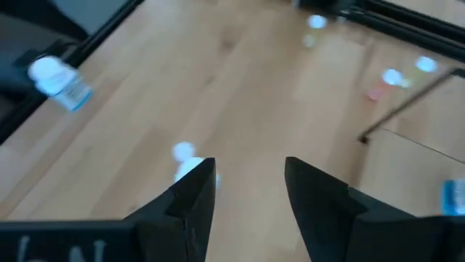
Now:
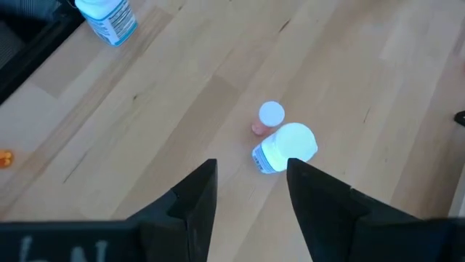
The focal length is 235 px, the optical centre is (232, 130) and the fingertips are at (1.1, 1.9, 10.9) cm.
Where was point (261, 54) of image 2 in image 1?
[190, 105]
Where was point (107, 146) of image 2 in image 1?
[62, 191]
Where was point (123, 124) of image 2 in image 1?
[76, 172]
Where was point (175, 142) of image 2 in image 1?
[118, 183]
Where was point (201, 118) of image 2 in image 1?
[140, 162]
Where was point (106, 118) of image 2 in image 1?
[63, 169]
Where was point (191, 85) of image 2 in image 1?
[132, 136]
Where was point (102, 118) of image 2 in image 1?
[60, 168]
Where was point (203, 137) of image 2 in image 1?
[141, 177]
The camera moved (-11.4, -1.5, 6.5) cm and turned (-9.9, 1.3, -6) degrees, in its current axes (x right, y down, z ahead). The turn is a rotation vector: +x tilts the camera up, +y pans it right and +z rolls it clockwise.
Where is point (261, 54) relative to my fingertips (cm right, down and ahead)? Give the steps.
Same point in image 1: (190, 105)
Lens distortion: small
Without the rotation = (190, 105) rotated by (9.9, -1.3, 6) degrees = (188, 58)
Parallax in x = 188 − 261 = -73 px
Pixels from centre = 188 − 232 = -44 px
Depth = (focal length × move right − pixels from centre × move ahead) ÷ parallax = (235 × (-11.4) − (-44) × 6.5) ÷ (-73) = (-2679 − (-286)) ÷ (-73) = -2393 ÷ (-73) = 32.8 cm
Right of the camera = (x − centre x) × depth ÷ focal length = (261 − 232) × 32.8 ÷ 235 = 4.0 cm
Down from the camera = (y − centre y) × depth ÷ focal length = (54 − 130) × 32.8 ÷ 235 = -10.6 cm
Offset = (right, down, depth) − fingertips = (4.0, -10.6, 32.8) − (1.1, 1.9, 10.9) = (2.9, -12.5, 21.9) cm
Between the fingers? no
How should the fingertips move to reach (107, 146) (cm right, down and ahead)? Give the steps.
Same point in image 1: (62, 191)
Lens distortion: small
Without the rotation = (62, 191) rotated by (9.9, -1.3, 6) degrees = (54, 132)
Parallax in x = 54 − 107 = -53 px
Pixels from centre = 54 − 232 = -178 px
Depth = (focal length × move right − pixels from centre × move ahead) ÷ parallax = (235 × (-11.4) − (-178) × 6.5) ÷ (-53) = (-2679 − (-1157)) ÷ (-53) = -1522 ÷ (-53) = 28.7 cm
Right of the camera ≈ -15.5 cm
Down from the camera ≈ 2.0 cm
Offset = (right, down, depth) − fingertips = (-15.5, 2.0, 28.7) − (1.1, 1.9, 10.9) = (-16.6, 0.1, 17.8) cm
Between the fingers? no
